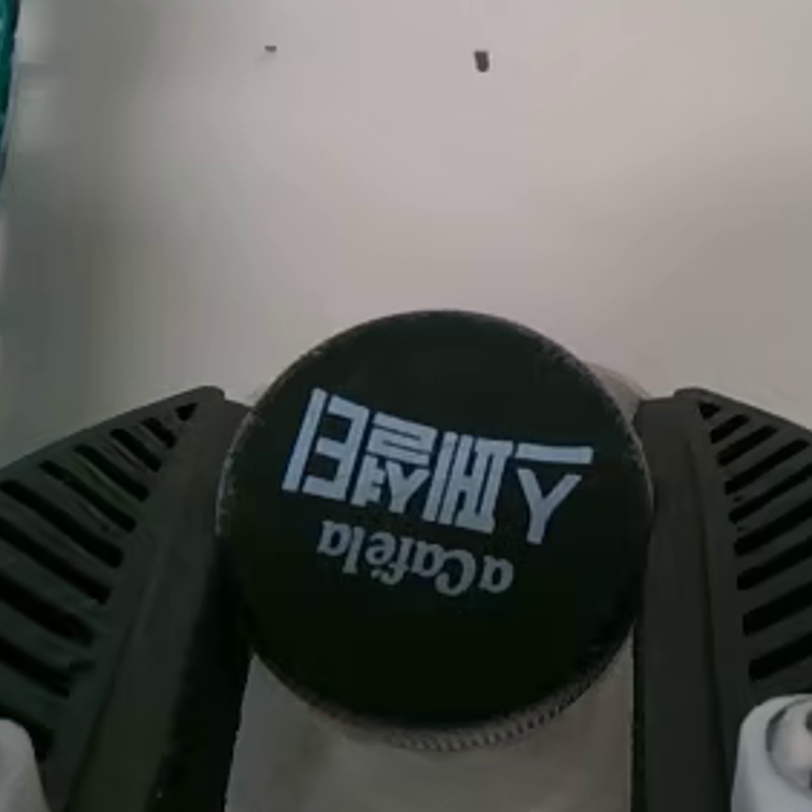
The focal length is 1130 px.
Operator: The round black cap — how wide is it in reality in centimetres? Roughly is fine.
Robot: 4
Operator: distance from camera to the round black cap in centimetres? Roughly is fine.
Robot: 10
